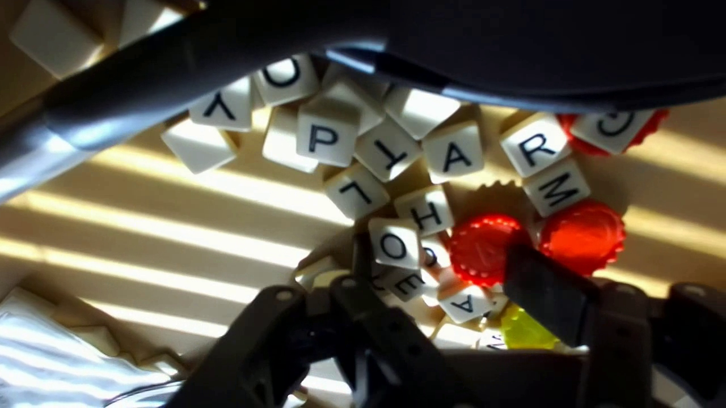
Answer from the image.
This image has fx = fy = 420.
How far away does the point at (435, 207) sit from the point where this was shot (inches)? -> It's 6.0 inches away.
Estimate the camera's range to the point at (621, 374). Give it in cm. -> About 7.8 centimeters from the camera.
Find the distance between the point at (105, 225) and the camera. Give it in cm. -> Approximately 16.4 centimeters.
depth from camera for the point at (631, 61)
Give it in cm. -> The camera is 8.6 centimeters from the point at (631, 61).
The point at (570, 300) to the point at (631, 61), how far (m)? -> Close to 0.058 meters.
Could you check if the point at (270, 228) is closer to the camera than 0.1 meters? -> nope
